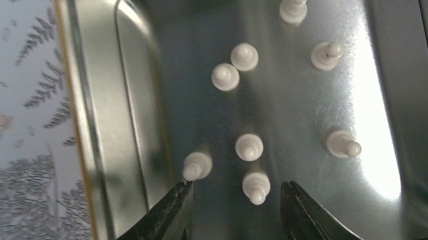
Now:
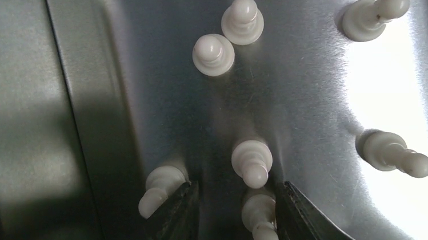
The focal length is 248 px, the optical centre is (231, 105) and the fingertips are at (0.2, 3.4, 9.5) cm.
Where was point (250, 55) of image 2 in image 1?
[249, 77]
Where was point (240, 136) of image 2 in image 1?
[242, 131]
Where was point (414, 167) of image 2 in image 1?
[350, 149]
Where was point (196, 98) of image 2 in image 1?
[212, 105]
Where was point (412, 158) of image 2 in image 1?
[351, 144]
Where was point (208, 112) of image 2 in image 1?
[221, 114]
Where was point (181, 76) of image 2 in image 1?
[203, 89]
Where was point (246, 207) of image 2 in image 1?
[245, 180]
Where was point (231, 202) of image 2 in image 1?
[235, 177]
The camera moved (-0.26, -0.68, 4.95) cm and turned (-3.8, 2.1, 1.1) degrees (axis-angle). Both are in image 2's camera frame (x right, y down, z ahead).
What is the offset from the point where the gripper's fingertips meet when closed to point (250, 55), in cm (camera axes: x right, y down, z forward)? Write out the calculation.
In image 1: (249, 77)
Lens distortion: small
With the camera's turn undone = (249, 77) rotated by (3.8, -2.1, -1.1) degrees = (239, 60)
Shift in x = 239 − 250 = -11 px
Pixels from centre = 239 − 231 = 8 px
Depth = (focal length × move right − pixels from centre × move ahead) ÷ shift = (248 × (-0.26) − 8 × 4.95) ÷ (-11) = (-64.48 − 39.6) ÷ (-11) = -104.08 ÷ (-11) = 9.5 cm
Right of the camera = (x − centre x) × depth ÷ focal length = (250 − 231) × 9.5 ÷ 248 = 0.7 cm
Down from the camera = (y − centre y) × depth ÷ focal length = (55 − 105) × 9.5 ÷ 248 = -1.9 cm
From the fingertips = (right, down, depth) − fingertips = (0.7, -1.9, 9.5) − (0.2, 3.4, 9.5) = (0.5, -5.3, 0.0) cm
Would closing now pinch that exact spot? no
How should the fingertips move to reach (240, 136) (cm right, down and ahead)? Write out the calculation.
In image 1: (242, 131)
Lens distortion: small
With the camera's turn undone = (242, 131) rotated by (3.8, -2.1, -1.1) degrees = (233, 114)
Shift in y = 114 − 136 = -22 px
Pixels from centre = 114 − 105 = 9 px
Depth = (focal length × move down − pixels from centre × move ahead) ÷ shift = (248 × (-0.68) − 9 × 4.95) ÷ (-22) = (-168.64 − 44.55) ÷ (-22) = -213.19 ÷ (-22) = 9.7 cm
Right of the camera = (x − centre x) × depth ÷ focal length = (240 − 231) × 9.7 ÷ 248 = 0.4 cm
Down from the camera = (y − centre y) × depth ÷ focal length = (136 − 105) × 9.7 ÷ 248 = 1.2 cm
From the fingertips = (right, down, depth) − fingertips = (0.4, 1.2, 9.7) − (0.2, 3.4, 9.5) = (0.2, -2.2, 0.2) cm
Would closing now pinch that exact spot? no
